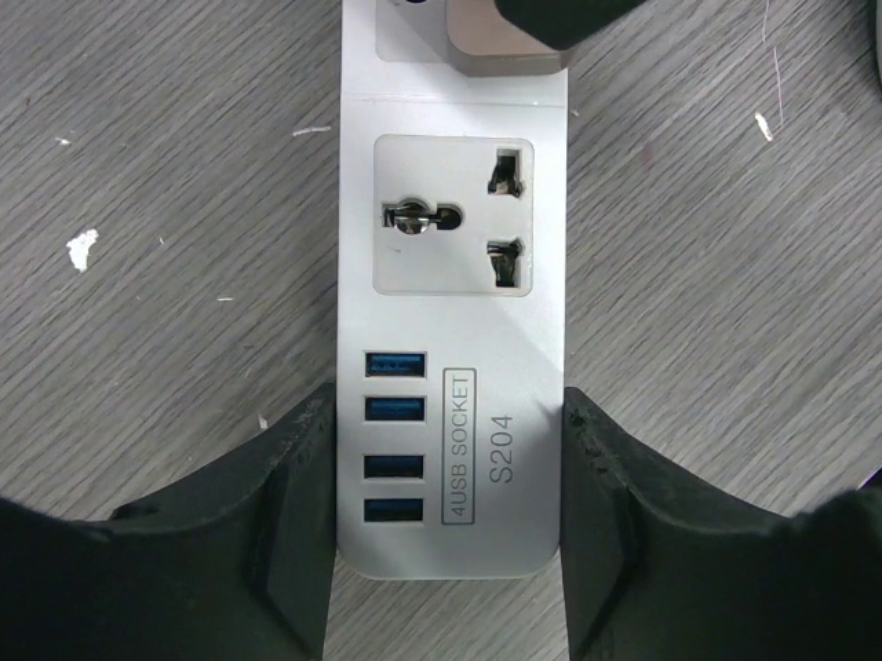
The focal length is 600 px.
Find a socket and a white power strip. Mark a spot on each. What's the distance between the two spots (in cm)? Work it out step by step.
Socket: at (437, 254), depth ≈ 12.5 cm
White power strip: at (449, 137), depth ≈ 12.5 cm
Difference in the image plane ≈ 2.5 cm
Depth difference = 12.5 − 12.5 = 0.0 cm
Total distance = √(difference in the image plane² + depth difference²) = √(2.5² + 0.0²) = 2.5 cm
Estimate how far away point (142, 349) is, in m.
0.150
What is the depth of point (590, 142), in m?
0.160
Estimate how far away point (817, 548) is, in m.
0.043
